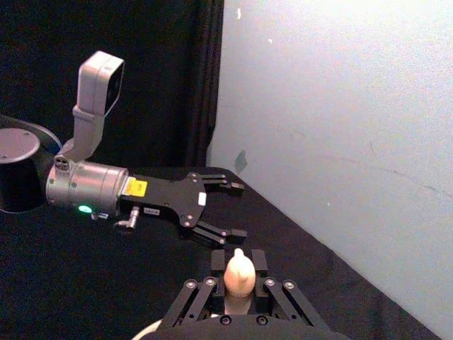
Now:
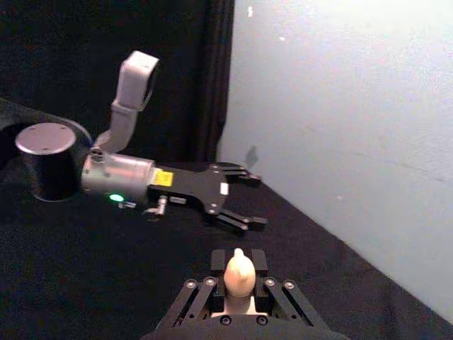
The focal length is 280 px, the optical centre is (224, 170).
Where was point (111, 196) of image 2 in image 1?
[80, 207]
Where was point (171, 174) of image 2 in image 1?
[145, 183]
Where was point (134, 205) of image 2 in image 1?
[107, 216]
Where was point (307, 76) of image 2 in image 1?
[295, 79]
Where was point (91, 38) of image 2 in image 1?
[75, 39]
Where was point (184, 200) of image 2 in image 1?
[158, 212]
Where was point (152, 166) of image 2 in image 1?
[124, 175]
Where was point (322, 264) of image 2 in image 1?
[309, 275]
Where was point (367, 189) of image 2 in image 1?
[356, 196]
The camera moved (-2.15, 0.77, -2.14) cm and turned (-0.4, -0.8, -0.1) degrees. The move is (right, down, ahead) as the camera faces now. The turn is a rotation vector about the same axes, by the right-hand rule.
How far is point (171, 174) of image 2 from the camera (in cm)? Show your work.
In image 1: (145, 183)
Lens distortion: small
Corrected for the turn = (145, 183) rotated by (0.4, 0.8, 0.1) degrees = (149, 181)
Disparity in x = 149 - 171 = -22 px
Pixels from centre = 149 - 224 = -75 px
Depth = (focal length * move right - pixels from centre * move ahead) / disparity = (280 * (-2.15) - (-75) * (-2.14)) / (-22) = (-602 - 160.5) / (-22) = -762.5 / (-22) = 34.7 cm
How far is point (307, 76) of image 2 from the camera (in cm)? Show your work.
In image 1: (295, 79)
Lens distortion: small
Corrected for the turn = (295, 79) rotated by (0.4, 0.8, 0.1) degrees = (300, 77)
Disparity in x = 300 - 307 = -7 px, too small to triangulate
Depth ≈ 60.9 cm
